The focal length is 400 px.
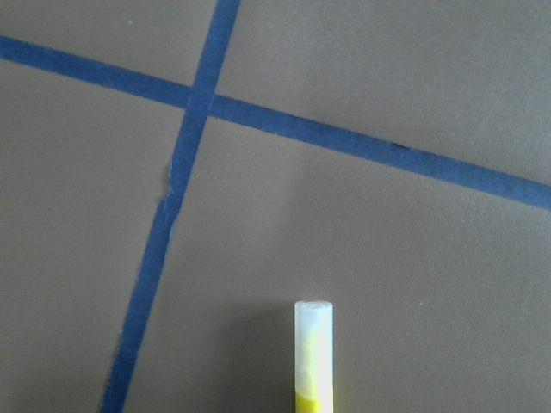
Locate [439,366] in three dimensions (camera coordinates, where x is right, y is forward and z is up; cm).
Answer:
(7.1, 17.2, -7.0)

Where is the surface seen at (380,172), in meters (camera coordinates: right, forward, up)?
(0.045, 0.173, 0.014)

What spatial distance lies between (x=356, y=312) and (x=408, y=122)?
0.086 m

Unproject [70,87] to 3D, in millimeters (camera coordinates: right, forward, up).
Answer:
(-92, 177, 52)

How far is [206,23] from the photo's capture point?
176 millimetres

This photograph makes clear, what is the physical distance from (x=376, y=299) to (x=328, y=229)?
0.037 metres

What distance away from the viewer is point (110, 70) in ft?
0.579

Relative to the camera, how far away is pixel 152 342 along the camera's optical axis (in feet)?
0.573

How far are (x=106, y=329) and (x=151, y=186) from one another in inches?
2.60

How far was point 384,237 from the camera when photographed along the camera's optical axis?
17.3 centimetres

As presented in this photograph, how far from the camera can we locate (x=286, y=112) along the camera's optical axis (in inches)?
6.88

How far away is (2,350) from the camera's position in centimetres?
17.6

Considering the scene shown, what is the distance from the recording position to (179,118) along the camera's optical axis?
17.6 cm

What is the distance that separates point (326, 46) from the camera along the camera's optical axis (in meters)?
0.175

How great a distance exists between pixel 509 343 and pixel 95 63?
0.719ft

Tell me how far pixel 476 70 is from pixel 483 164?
0.041 meters

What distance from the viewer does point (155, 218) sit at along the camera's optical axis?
175mm

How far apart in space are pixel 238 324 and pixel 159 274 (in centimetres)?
4.1
